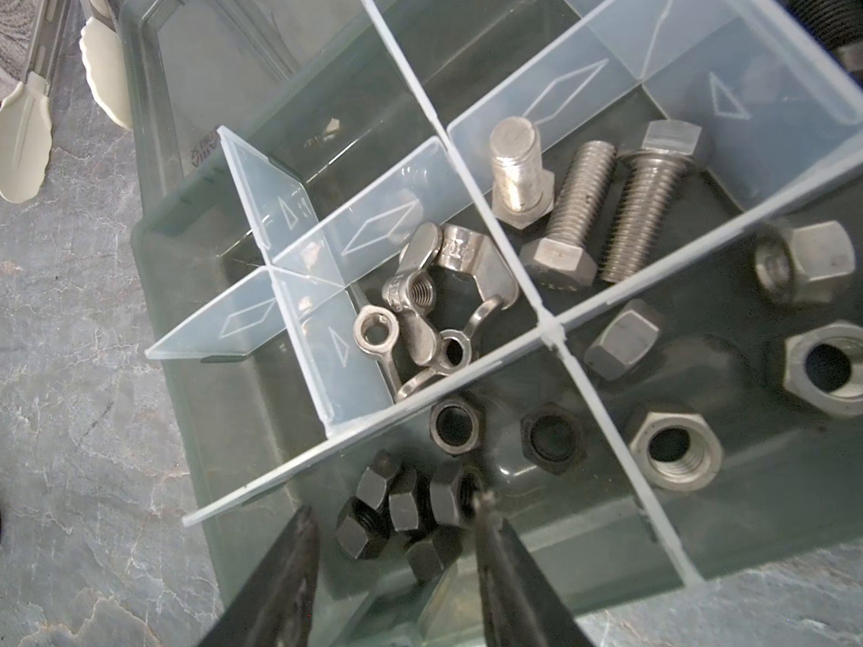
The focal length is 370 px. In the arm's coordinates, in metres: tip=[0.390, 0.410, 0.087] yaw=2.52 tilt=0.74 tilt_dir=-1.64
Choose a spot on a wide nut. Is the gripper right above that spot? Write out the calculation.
Wide nut: pixel (674, 445)
Where the gripper would land: (449, 475)
Offset right in the image ≈ 0.074 m
Offset up in the image ≈ 0.014 m
Image right, in the arm's axes = (cos(yaw), sin(yaw)) = (cos(2.52), sin(2.52)) = (-0.813, 0.582)
Image up, in the arm's axes = (-sin(yaw), cos(yaw)) = (-0.582, -0.813)
Move = offset right × image right + offset up × image up = 0.074 × (-0.813, 0.582) + 0.014 × (-0.582, -0.813) = (-0.068, 0.032) m
Target = tip + move = (0.390, 0.410) + (-0.068, 0.032) = (0.322, 0.442) m
Distance to move = √((-0.068)² + 0.032²) = 0.075 m
Lined up (within 0.02 m)? 0.075 ≥ 0.02, so no
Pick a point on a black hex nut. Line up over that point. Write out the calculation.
Black hex nut: pixel (433, 553)
Where the gripper would land: (449, 475)
Offset right in the image ≈ -0.006 m
Offset up in the image ≈ -0.026 m
Image right, in the arm's axes = (cos(yaw), sin(yaw)) = (cos(2.52), sin(2.52)) = (-0.813, 0.582)
Image up, in the arm's axes = (-sin(yaw), cos(yaw)) = (-0.582, -0.813)
Move = offset right × image right + offset up × image up = -0.006 × (-0.813, 0.582) + (-0.026) × (-0.582, -0.813) = (0.020, 0.018) m
Target = tip + move = (0.390, 0.410) + (0.020, 0.018) = (0.410, 0.428) m
Distance to move = √(0.020² + 0.018²) = 0.027 m
Lined up before the move (within 0.02 m)? 0.027 ≥ 0.02, so no
